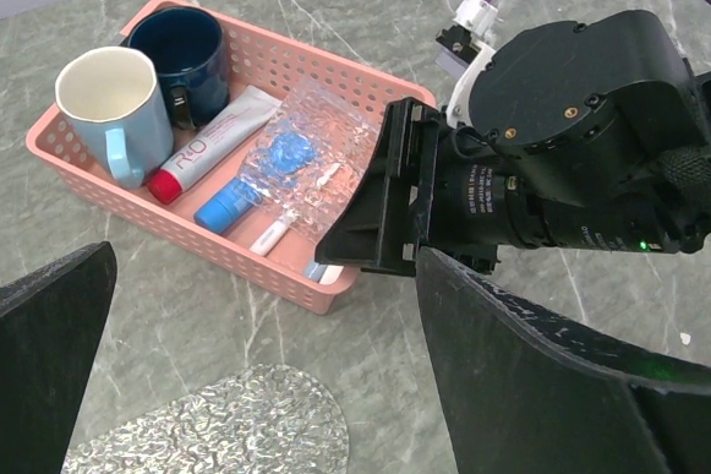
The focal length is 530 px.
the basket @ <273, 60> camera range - 52.0 cm.
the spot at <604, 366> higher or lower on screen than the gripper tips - Lower.
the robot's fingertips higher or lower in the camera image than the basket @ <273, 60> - Lower.
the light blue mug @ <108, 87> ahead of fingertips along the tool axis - 28.4 cm.
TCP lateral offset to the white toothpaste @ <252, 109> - Left: 3.0 cm.
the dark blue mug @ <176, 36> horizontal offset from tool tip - Left: 10.5 cm.
